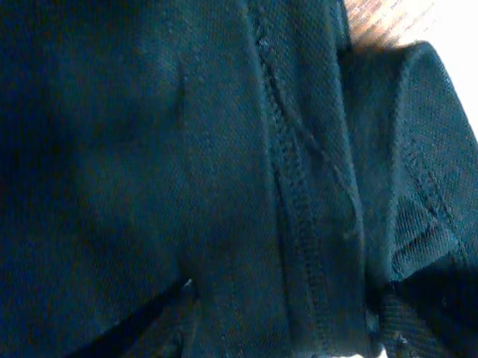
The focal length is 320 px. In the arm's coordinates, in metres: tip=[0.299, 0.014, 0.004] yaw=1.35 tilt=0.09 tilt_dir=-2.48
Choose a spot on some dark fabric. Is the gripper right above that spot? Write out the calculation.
Dark fabric: pixel (234, 157)
Going straight down, the gripper lands at: (287, 296)
Error right in the picture ≈ -0.014 m
Error up in the picture ≈ 0.042 m
Picture right, in the arm's axes = (cos(yaw), sin(yaw)) = (cos(1.35), sin(1.35)) = (0.219, 0.976)
Picture up, in the arm's axes = (-sin(yaw), cos(yaw)) = (-0.976, 0.219)
Move = error right × picture right + error up × picture up = -0.014 × (0.219, 0.976) + 0.042 × (-0.976, 0.219) = (-0.044, -0.004) m
New position = tip + move = (0.299, 0.014) + (-0.044, -0.004) = (0.255, 0.010) m
Length of the move = √((-0.044)² + (-0.004)²) = 0.044 m
Lined up (within 0.02 m)? 0.044 ≥ 0.02, so no
